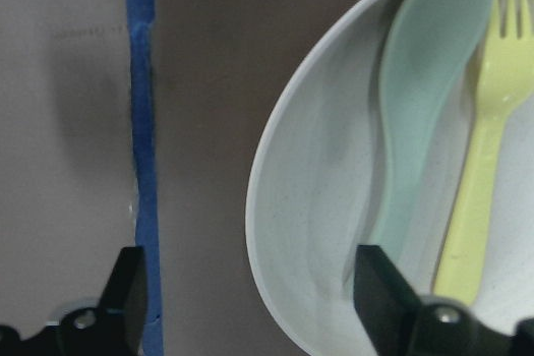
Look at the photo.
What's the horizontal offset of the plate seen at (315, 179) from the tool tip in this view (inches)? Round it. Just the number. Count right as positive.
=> +1
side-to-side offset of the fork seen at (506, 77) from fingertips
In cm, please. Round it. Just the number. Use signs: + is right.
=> +10
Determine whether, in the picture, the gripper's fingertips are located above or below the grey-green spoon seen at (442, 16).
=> below
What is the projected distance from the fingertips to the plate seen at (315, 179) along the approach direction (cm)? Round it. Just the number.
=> 5
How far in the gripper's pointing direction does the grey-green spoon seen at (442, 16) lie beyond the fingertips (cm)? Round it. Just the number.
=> 3
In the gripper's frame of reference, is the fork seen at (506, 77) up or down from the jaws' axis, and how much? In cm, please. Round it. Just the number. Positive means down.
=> -6
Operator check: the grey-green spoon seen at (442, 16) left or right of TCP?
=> right
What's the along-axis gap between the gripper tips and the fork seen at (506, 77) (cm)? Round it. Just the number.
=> 3
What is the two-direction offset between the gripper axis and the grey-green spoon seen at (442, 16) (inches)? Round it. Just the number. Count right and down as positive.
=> (+3, -3)
